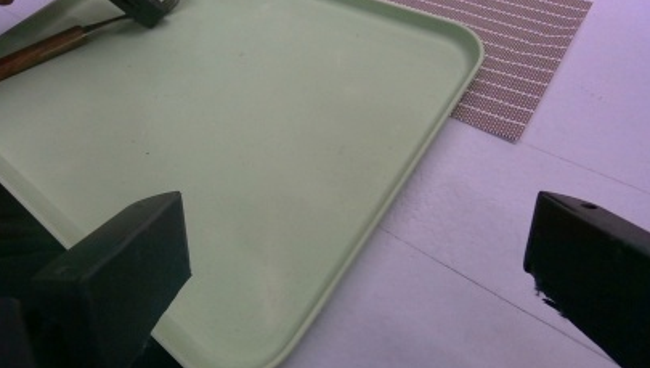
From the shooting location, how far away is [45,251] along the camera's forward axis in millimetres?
203

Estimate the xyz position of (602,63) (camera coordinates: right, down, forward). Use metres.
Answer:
(0.184, -0.080, 0.230)

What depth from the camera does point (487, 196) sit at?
0.635 feet

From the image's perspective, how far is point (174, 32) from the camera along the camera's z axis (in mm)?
301

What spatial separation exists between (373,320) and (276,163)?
10.8 centimetres

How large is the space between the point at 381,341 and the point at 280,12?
0.866 feet

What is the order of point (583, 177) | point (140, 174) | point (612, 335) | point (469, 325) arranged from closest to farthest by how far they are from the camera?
point (612, 335)
point (469, 325)
point (583, 177)
point (140, 174)

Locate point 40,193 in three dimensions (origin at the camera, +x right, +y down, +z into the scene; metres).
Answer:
(-0.189, 0.006, 0.229)

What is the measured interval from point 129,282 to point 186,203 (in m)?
0.153

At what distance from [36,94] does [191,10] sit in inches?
5.76

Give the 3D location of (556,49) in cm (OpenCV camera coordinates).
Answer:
(16.1, -9.4, 24.1)

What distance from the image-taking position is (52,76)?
291mm

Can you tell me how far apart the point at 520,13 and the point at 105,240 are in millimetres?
307

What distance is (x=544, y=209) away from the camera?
0.085 metres

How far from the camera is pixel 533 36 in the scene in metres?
0.249

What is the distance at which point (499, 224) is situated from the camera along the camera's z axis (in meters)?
0.185

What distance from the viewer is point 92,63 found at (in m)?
0.294

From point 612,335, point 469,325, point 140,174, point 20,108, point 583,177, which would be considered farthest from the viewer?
point 20,108

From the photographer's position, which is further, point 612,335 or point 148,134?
point 148,134

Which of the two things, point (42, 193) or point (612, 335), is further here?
point (42, 193)

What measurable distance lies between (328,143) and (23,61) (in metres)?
0.285

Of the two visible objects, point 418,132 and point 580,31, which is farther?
point 580,31

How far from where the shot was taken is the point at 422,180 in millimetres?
203
